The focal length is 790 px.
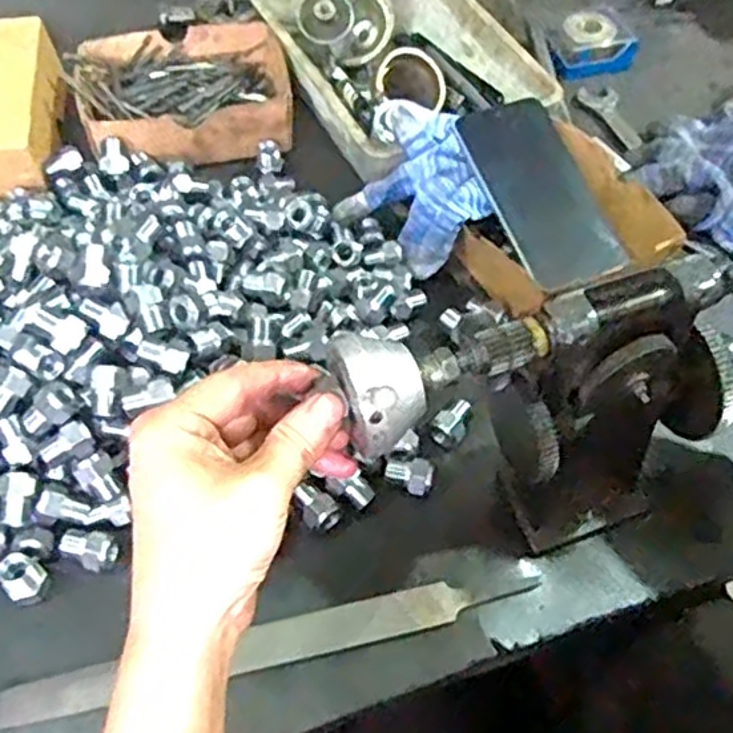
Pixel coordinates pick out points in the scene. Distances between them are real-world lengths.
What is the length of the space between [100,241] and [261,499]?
0.263 meters

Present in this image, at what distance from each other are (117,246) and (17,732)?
0.281 metres

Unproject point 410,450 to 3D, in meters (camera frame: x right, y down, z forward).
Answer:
(0.027, 0.053, 0.491)

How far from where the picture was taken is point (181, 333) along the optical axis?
1.566ft

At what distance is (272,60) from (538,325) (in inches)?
19.16

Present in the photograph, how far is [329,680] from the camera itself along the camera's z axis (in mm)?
427

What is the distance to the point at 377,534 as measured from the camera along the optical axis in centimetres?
47.7

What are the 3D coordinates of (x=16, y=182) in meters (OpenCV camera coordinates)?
(-0.274, -0.143, 0.629)

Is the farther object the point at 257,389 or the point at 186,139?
the point at 186,139

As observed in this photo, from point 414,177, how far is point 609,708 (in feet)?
1.307

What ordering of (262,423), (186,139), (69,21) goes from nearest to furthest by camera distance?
(262,423), (186,139), (69,21)

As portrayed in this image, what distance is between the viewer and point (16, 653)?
428 mm

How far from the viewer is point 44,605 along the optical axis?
17.56 inches

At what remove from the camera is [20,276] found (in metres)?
0.485

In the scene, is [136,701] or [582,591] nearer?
[136,701]

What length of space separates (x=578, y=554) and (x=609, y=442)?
0.245 ft

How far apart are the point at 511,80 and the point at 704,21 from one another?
0.286 meters

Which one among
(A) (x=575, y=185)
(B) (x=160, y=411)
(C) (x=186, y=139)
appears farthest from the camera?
(C) (x=186, y=139)

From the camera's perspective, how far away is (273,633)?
0.434 m

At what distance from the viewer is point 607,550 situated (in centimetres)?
46.9

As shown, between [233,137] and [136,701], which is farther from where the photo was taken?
[233,137]

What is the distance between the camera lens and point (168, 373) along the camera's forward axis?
18.17 inches

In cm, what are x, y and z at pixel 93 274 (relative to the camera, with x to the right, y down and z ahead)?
(-16.1, -5.3, 47.1)
